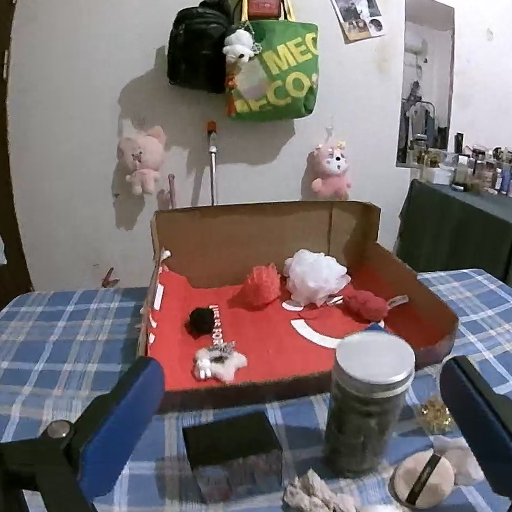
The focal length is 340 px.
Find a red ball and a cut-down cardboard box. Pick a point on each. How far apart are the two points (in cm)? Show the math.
Red ball: at (362, 304), depth ≈ 47.5 cm
Cut-down cardboard box: at (213, 245), depth ≈ 51.6 cm
Difference in the image plane ≈ 24.2 cm
Depth difference = 51.6 − 47.5 = 4.1 cm
Distance = √(difference in the image plane² + depth difference²) = √(24.2² + 4.1²) = 24.5 cm
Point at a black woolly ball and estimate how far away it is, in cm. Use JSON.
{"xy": [201, 319], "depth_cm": 41.3}
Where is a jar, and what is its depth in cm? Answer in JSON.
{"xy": [374, 365], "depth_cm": 21.3}
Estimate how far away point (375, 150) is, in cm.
141.4
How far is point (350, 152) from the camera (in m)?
1.391
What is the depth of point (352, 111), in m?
1.317
